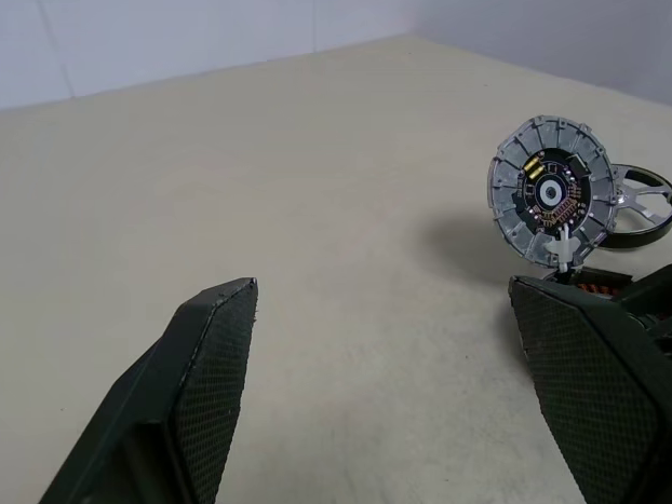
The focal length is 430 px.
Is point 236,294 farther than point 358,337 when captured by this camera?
No

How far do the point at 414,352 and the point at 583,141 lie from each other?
144 millimetres

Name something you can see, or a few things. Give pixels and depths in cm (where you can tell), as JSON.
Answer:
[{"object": "lid", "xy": [550, 199], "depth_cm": 23.6}, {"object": "spoked rotor", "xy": [641, 207]}]

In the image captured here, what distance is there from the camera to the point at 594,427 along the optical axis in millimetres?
70

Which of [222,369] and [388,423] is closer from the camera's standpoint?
[222,369]

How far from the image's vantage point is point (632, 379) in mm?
62

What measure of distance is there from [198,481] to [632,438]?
0.066m

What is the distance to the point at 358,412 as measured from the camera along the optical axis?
20.0 centimetres

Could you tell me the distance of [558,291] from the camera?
0.086 meters

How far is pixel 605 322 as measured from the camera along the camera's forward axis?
7.2 cm

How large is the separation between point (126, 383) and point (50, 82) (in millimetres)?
630

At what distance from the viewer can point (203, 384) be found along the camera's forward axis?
0.224 feet

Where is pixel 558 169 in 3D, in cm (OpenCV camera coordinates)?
(12.2, -4.5, 23.3)

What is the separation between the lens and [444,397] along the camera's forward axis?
0.209 metres

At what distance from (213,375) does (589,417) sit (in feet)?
0.209

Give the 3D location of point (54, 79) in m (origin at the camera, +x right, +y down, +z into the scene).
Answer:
(-0.362, -0.223, 0.543)

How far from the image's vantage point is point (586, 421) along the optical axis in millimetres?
72

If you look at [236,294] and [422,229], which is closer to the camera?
[236,294]
